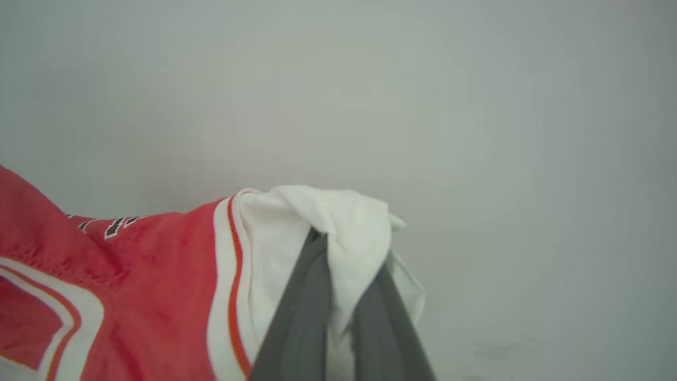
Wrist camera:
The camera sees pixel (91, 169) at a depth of 0.416 metres.
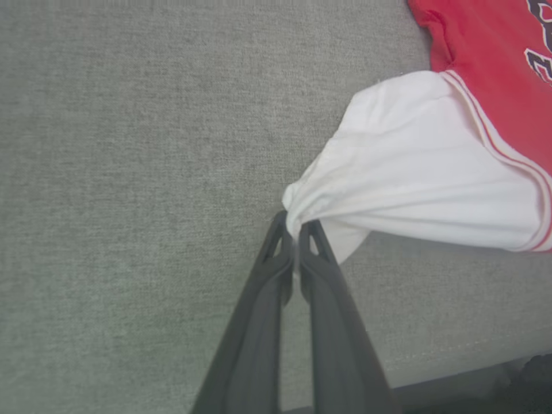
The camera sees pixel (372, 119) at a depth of 0.148 metres.
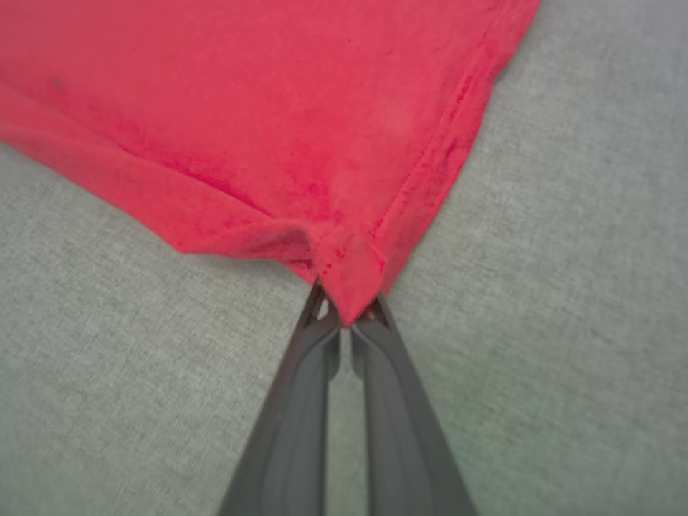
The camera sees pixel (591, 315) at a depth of 0.120 metres.
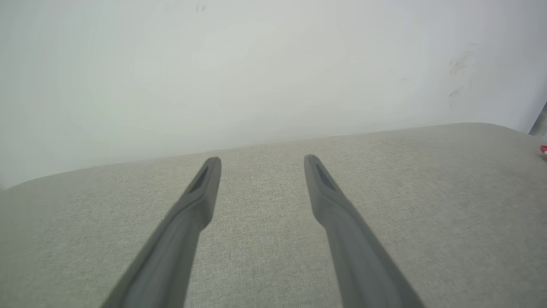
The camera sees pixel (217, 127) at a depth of 0.566 metres.
